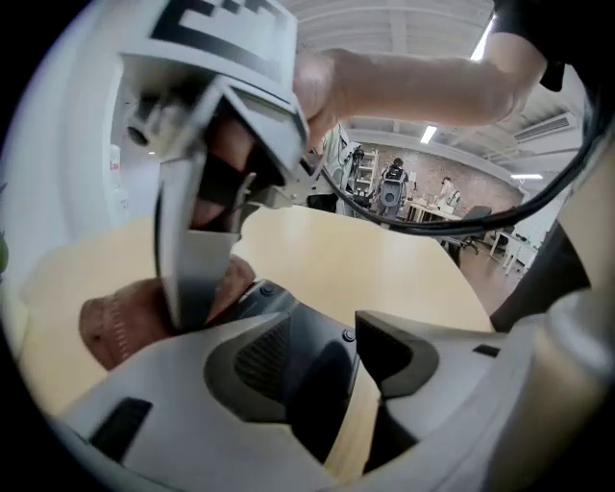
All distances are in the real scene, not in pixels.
[request] Give me the direct distance from point <342, 367> to point <346, 177>. Answer in a sentence.
[reply] They're about 136.1 cm apart.
[request] What's the depth to point <346, 177>? Tell me briefly.
[reply] Somewhere near 123.8 cm.
[request] Between point <277, 261> and point <435, 270>, how far is it? Answer in a sentence.
[reply] They're about 35.4 cm apart.
[request] From the camera, how far is point <422, 245>? Tell me briefly.
[reply] About 41.8 cm.
[request] Say whether point <395, 261> sits closer to the lens than point <277, 261> does.
[reply] No.
[request] distance between point <409, 276> and point <422, 245>? Tell me briefly.
[reply] 23.5 cm or so.
